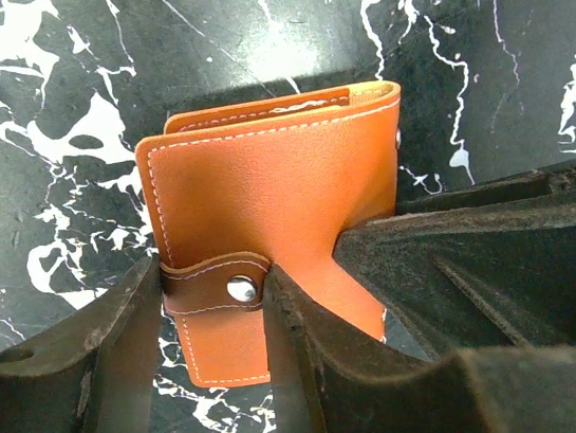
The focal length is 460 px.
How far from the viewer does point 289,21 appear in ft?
0.43

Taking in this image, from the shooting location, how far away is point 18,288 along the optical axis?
0.15 metres

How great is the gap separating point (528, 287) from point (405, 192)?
6.6cm

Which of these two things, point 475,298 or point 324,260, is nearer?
point 475,298

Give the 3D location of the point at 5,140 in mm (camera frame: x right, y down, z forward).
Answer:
(-83, -22, 123)

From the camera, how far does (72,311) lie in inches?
6.26

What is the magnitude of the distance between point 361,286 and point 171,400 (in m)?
0.10

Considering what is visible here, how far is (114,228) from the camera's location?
0.15 m

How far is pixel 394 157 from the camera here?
14.9 centimetres

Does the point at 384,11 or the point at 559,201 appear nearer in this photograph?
the point at 559,201

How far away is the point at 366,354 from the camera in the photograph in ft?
0.26

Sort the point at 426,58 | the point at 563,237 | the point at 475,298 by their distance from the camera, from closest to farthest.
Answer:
1. the point at 563,237
2. the point at 475,298
3. the point at 426,58

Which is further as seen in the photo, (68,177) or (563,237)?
(68,177)

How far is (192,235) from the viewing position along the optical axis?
13.4cm

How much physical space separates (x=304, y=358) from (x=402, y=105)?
102mm

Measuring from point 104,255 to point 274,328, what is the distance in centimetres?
7.3

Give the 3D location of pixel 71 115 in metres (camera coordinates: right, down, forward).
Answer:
(-0.063, -0.029, 0.125)

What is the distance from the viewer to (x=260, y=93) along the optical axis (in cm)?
13.8

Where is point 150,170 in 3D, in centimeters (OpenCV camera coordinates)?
(-3.8, -1.2, 12.1)

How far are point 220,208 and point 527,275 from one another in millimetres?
77

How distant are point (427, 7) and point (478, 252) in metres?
0.07

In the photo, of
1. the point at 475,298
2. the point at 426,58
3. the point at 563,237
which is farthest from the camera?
the point at 426,58

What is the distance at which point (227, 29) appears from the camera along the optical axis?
0.414 ft
